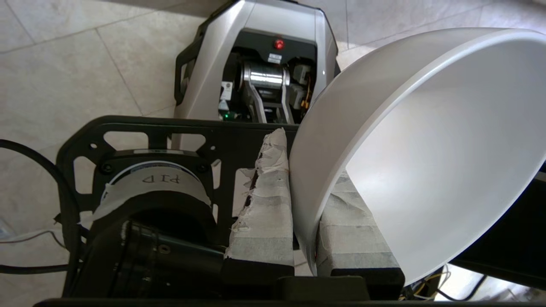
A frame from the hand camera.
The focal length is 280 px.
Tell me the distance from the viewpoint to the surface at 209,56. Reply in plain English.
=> From the lens, the surface at 209,56 is about 82.4 cm away.
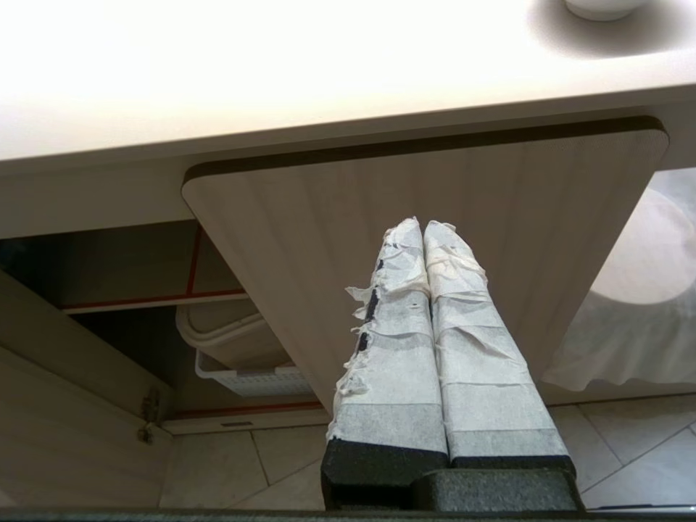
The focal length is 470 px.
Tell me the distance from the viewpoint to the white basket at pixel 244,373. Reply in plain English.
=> From the lens, the white basket at pixel 244,373 is about 97.5 cm away.
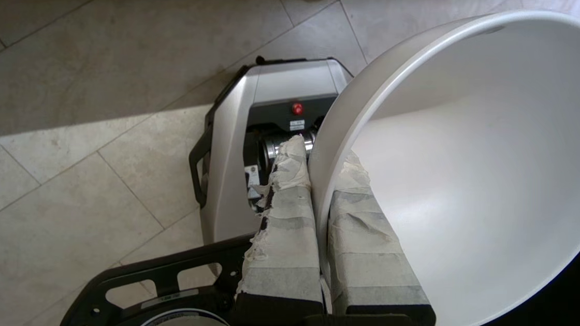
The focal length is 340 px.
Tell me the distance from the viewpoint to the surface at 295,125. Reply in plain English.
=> From the lens, the surface at 295,125 is about 92.3 cm away.
